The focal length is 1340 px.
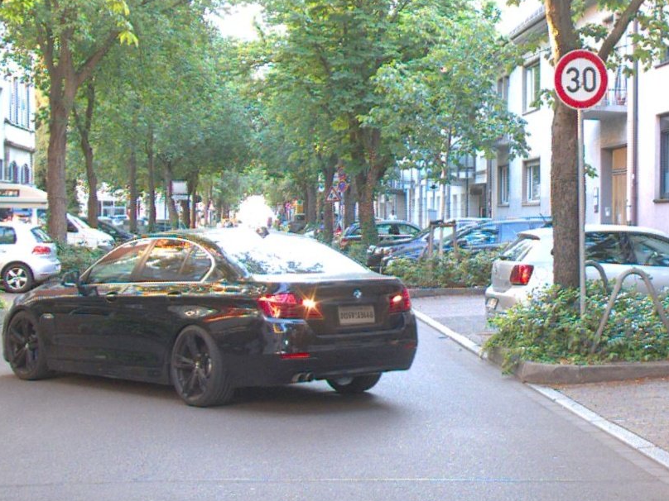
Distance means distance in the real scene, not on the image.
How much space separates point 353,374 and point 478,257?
16.9 meters

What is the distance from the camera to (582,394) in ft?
39.9

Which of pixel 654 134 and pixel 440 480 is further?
pixel 654 134

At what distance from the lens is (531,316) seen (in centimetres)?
1414

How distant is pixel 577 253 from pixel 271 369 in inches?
193

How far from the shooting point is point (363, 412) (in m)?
10.9

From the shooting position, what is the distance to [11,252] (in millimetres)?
29937

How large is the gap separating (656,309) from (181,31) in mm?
23247

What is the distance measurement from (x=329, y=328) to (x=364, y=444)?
1632 millimetres

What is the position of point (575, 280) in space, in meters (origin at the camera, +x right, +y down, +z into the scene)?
(2.61, 0.32, 14.36)

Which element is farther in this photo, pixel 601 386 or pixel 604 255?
pixel 604 255

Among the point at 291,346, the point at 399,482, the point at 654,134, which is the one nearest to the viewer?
the point at 399,482

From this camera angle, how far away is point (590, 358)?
13313mm

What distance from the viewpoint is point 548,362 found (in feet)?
42.9

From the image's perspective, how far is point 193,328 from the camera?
11296 millimetres

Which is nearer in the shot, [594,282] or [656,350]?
[656,350]

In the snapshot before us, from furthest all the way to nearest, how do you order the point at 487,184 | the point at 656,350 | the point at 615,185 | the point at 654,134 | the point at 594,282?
the point at 487,184 → the point at 615,185 → the point at 654,134 → the point at 594,282 → the point at 656,350

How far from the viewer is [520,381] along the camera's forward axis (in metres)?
13.4

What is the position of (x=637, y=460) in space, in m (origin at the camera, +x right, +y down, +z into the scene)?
(2.02, 1.34, 8.86)

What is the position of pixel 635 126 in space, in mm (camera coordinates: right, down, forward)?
(7423, -2922, 32513)

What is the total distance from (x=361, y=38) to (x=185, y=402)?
28.7 m

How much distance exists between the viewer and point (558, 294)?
1440cm

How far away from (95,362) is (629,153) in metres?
22.7
